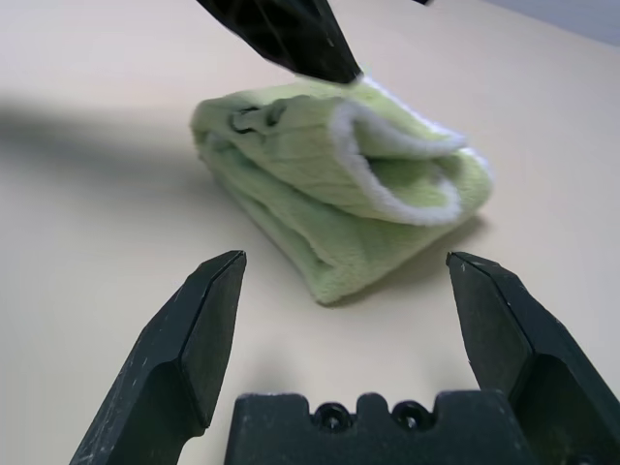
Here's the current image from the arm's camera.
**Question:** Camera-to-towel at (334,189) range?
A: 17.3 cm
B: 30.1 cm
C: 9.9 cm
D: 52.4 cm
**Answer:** A: 17.3 cm

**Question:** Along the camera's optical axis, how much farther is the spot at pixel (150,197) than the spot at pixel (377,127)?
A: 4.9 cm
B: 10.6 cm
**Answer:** A: 4.9 cm

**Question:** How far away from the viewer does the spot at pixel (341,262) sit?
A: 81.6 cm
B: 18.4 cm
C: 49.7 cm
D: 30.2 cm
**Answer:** B: 18.4 cm

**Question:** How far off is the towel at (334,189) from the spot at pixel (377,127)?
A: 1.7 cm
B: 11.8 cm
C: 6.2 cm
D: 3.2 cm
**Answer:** D: 3.2 cm

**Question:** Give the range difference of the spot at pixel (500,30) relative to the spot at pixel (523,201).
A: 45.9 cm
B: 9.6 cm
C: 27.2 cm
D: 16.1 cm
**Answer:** A: 45.9 cm

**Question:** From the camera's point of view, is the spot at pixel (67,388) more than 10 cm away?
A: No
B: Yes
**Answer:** B: Yes

